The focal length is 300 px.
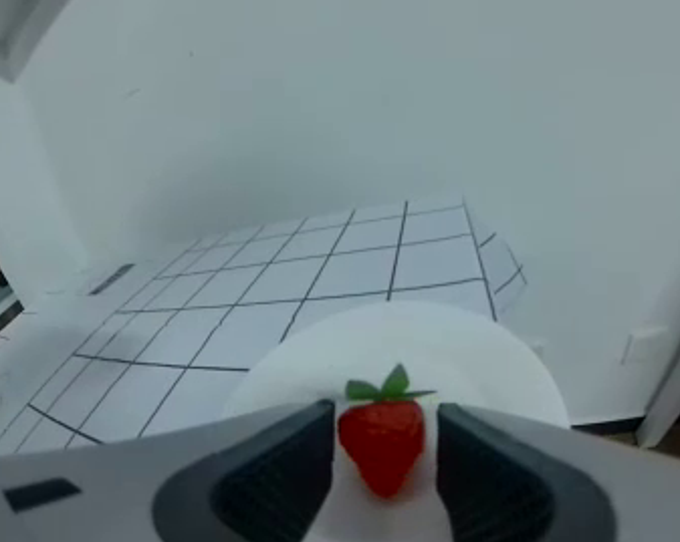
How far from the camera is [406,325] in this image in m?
0.168

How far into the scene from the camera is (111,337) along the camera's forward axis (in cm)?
27.1

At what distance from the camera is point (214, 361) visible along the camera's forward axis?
20.1cm

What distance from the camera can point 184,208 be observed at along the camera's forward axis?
591mm

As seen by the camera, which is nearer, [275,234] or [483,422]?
[483,422]

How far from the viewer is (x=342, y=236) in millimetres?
319

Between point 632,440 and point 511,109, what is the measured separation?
3.004 ft

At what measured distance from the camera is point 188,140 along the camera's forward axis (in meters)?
0.500

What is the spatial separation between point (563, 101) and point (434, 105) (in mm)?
171

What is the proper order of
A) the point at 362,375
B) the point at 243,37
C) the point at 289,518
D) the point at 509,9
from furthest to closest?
the point at 243,37 > the point at 509,9 > the point at 362,375 > the point at 289,518

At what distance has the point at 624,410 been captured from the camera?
53.2cm

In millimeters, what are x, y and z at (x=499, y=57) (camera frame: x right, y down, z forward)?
(189, -264, 289)

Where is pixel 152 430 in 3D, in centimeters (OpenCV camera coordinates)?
(-11.6, 9.7, 16.5)

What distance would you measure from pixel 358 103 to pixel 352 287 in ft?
0.931

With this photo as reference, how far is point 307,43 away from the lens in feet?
1.163

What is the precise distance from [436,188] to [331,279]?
0.821 ft

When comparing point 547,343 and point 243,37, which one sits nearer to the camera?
point 243,37
